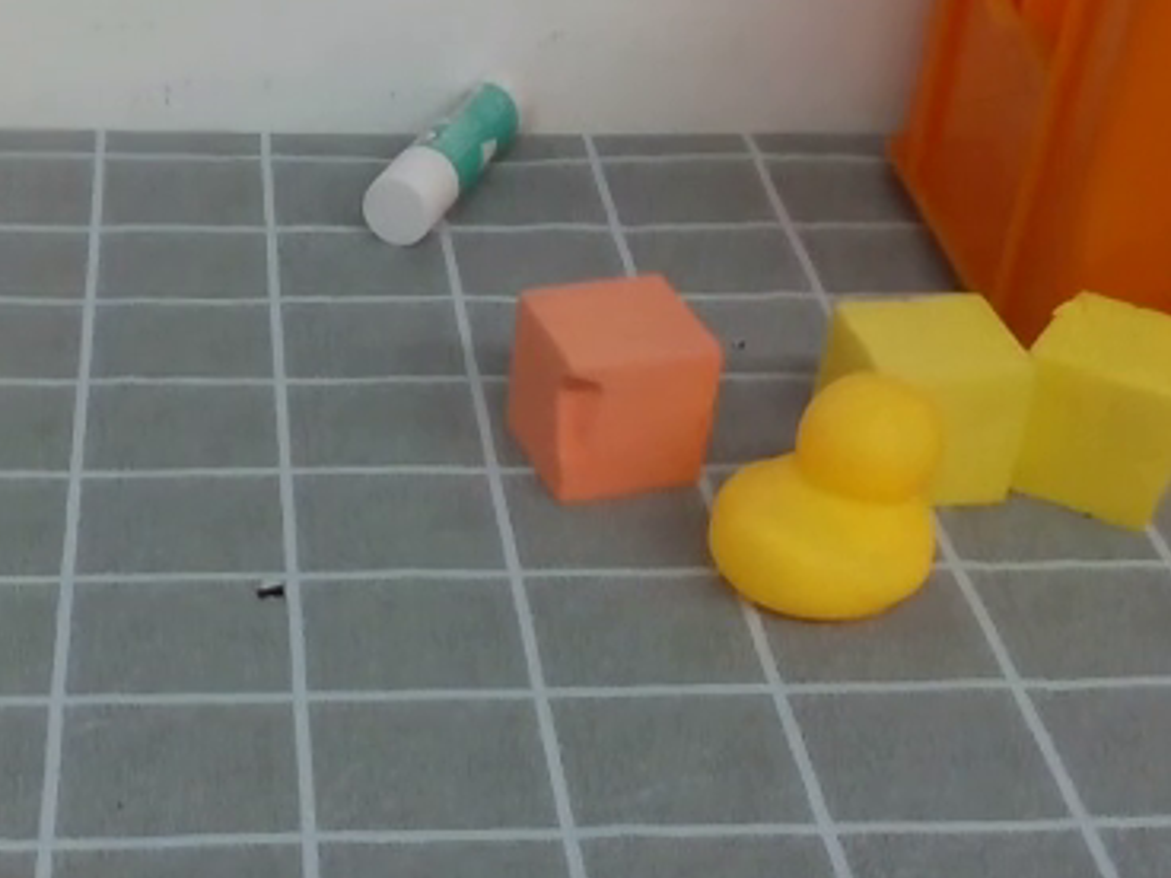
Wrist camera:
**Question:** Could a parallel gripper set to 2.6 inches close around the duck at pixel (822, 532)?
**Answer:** Yes.

